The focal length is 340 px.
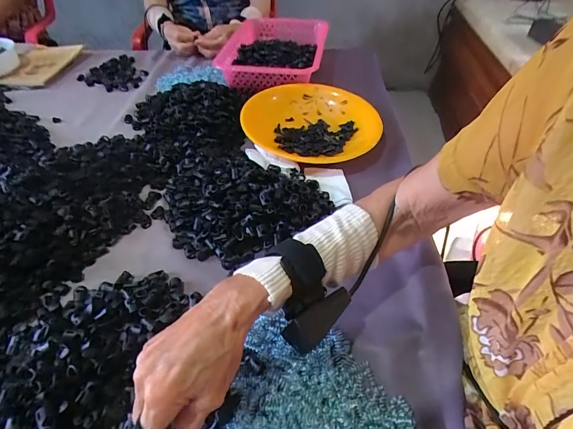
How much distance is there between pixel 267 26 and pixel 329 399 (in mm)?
883

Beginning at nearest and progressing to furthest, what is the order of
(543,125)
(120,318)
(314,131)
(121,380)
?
(543,125), (121,380), (120,318), (314,131)

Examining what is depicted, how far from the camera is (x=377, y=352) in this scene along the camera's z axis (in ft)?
1.18

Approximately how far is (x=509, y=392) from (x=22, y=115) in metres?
0.88

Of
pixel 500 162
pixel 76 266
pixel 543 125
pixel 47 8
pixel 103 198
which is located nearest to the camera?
pixel 543 125

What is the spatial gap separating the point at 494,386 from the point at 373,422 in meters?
0.11

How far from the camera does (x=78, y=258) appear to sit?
1.441 feet

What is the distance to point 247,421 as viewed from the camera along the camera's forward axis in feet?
0.97

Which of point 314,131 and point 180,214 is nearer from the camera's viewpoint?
point 180,214

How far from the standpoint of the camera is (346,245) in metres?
0.32

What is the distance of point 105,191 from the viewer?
50.1 centimetres

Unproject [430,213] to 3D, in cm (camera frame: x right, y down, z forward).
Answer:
(13.6, -0.1, 32.4)

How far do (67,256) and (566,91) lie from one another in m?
0.51

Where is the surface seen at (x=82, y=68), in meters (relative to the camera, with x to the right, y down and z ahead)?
(-0.491, -0.351, 0.827)

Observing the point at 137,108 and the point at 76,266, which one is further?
the point at 137,108

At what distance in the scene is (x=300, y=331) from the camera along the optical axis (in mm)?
294

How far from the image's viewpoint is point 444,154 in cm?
28.6

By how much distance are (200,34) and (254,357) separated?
2.619ft

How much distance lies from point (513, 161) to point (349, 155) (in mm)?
319

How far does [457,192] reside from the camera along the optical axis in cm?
28.3

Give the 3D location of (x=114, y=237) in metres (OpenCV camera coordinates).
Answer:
(-0.234, 0.031, 0.469)

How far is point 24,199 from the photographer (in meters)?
0.44
